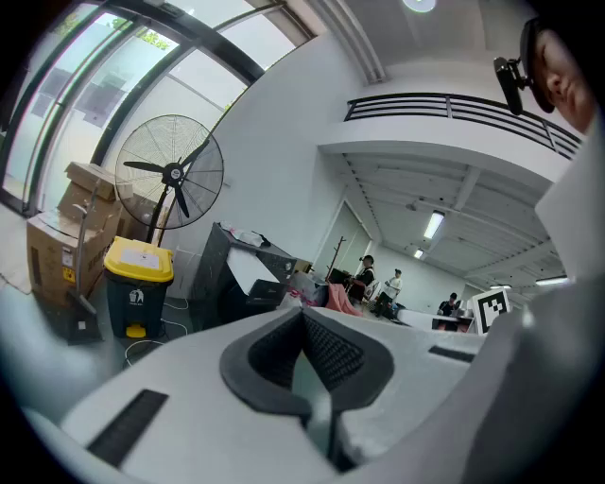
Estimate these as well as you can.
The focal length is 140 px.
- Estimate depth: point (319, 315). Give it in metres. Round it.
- The depth is 0.09 m.
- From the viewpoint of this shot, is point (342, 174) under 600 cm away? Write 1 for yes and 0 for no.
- 1
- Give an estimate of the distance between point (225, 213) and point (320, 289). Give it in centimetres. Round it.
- It comes to 172 cm.
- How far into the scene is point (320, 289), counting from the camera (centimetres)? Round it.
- About 216 cm.
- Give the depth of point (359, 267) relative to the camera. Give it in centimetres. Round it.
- Roughly 535 cm.
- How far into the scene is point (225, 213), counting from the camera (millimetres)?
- Close to 1362 mm.
